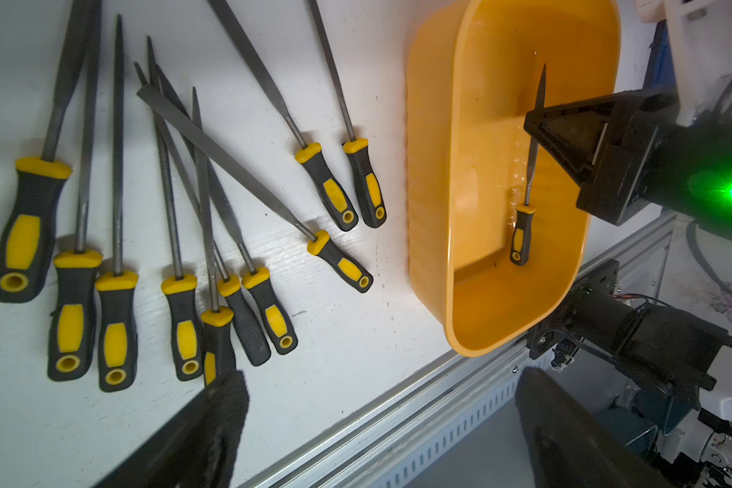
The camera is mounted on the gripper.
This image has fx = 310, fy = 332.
How long is a straight line from the fingertips to the storage box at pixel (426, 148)? Report lengths in inches. Answer: Roughly 5.7 inches.
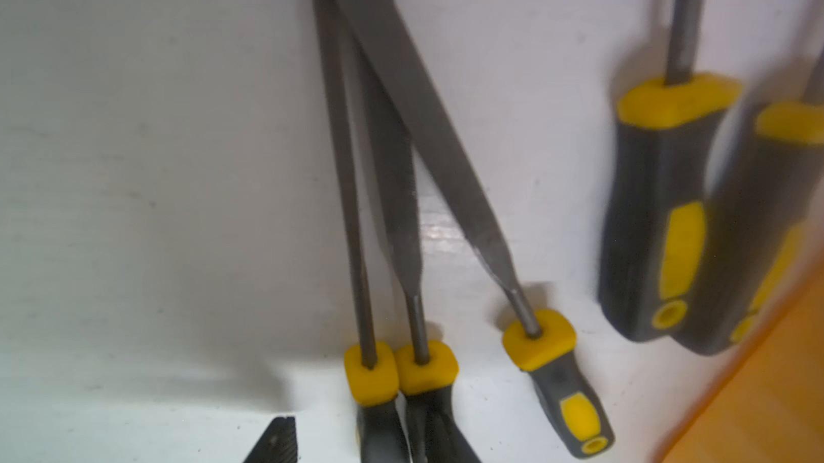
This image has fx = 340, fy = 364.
How long is a straight line from the fingertips to the outermost file at pixel (359, 282)? Report lengths in inches. Answer: Roughly 1.7 inches.
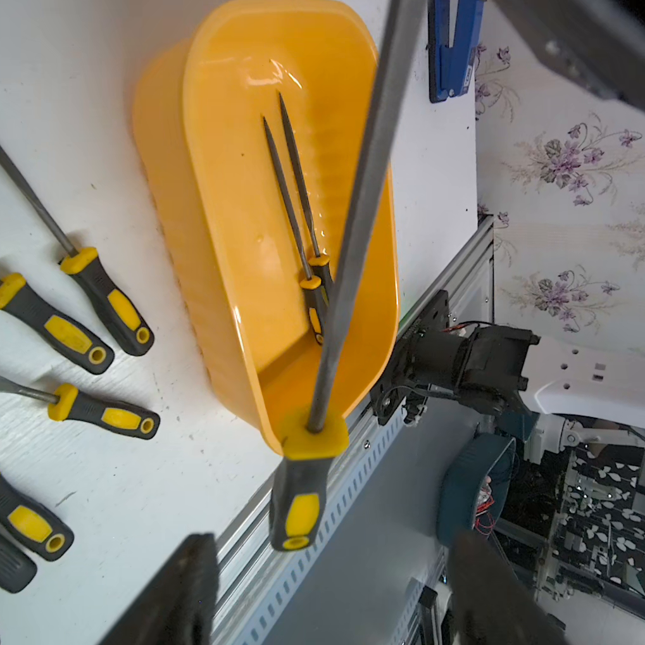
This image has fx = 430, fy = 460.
How long is a straight line from the fingertips to the storage box at pixel (257, 49)? Report lengths in inches. Answer: Roughly 10.9 inches.
